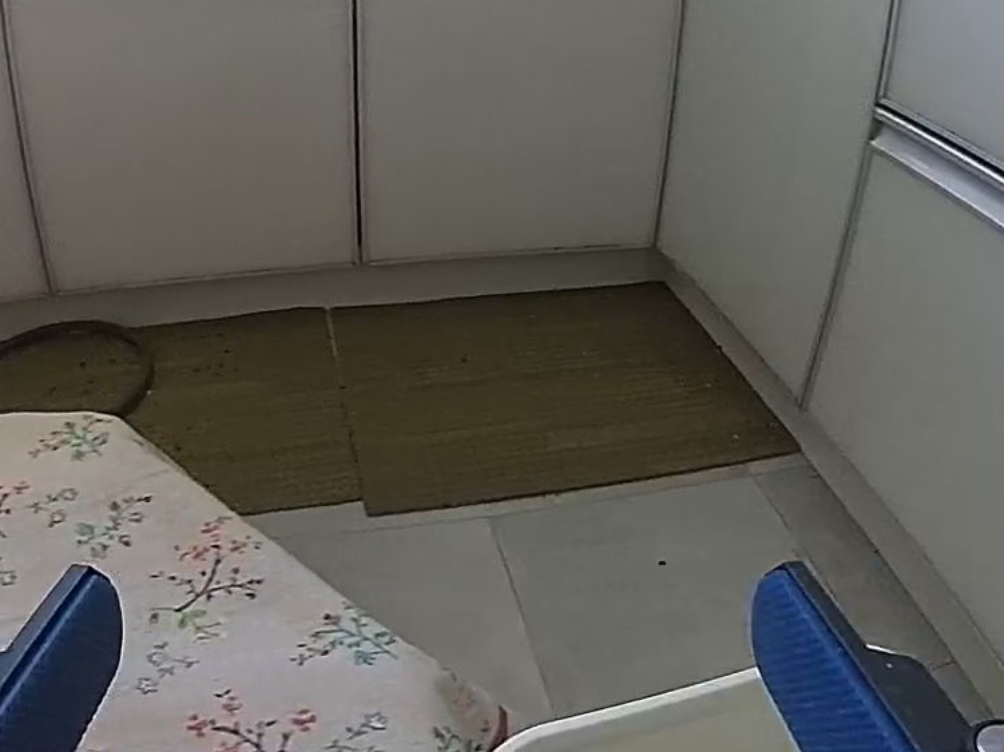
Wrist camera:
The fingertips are 20 cm off the table.
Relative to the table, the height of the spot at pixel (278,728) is 0 cm.
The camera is 29 cm above the table.
